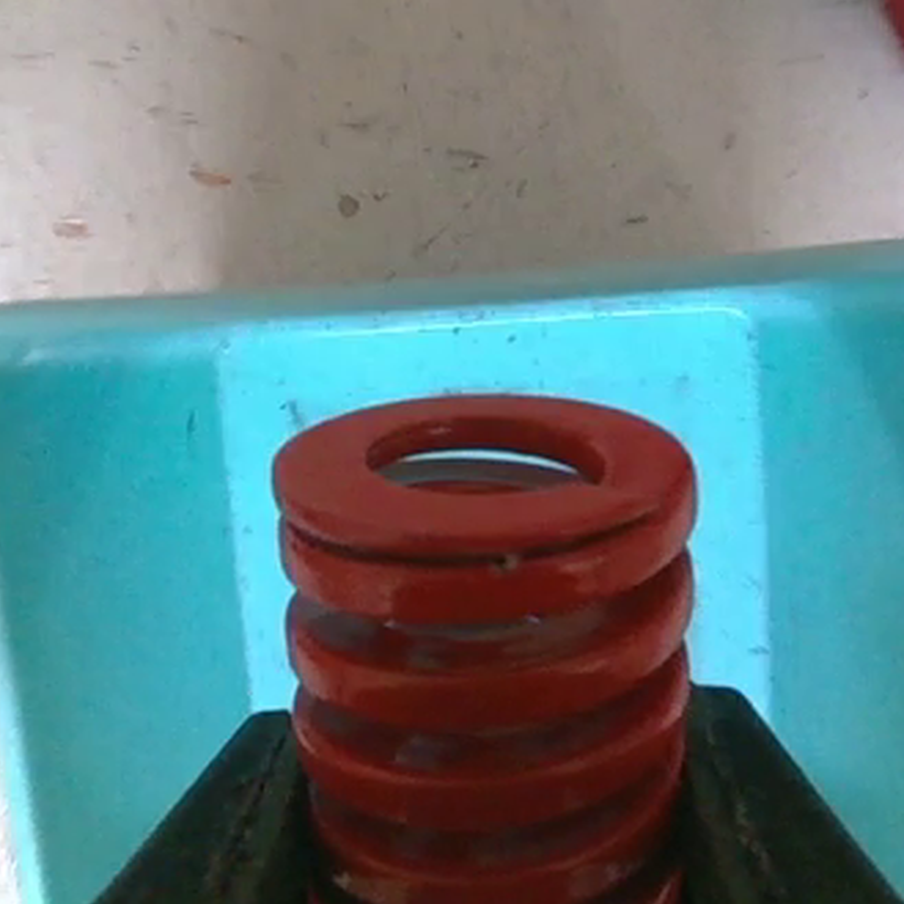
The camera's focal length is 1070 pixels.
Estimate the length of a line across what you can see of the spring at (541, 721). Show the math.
Physical span ≈ 2.8 cm
Edge pixels: (295, 721), (682, 721)
Span in pixels = 682 - 295 = 387 px
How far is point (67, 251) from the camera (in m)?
0.181
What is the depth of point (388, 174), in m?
0.177
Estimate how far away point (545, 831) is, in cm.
7.3
